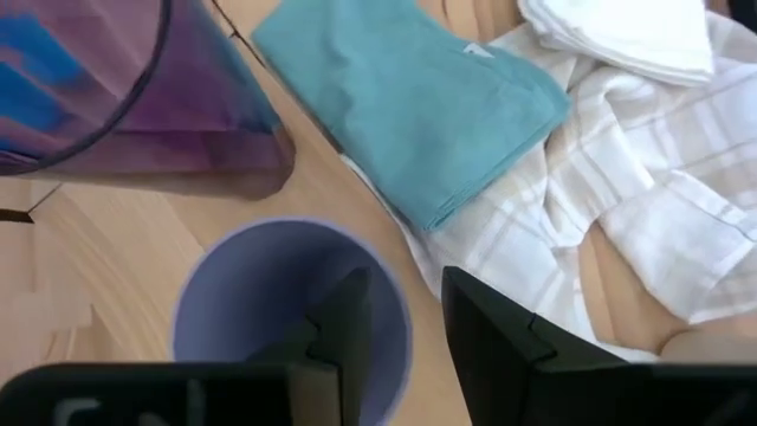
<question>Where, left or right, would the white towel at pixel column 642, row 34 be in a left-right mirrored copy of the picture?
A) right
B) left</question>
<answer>B)</answer>
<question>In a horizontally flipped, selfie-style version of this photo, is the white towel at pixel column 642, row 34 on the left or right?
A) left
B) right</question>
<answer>A)</answer>
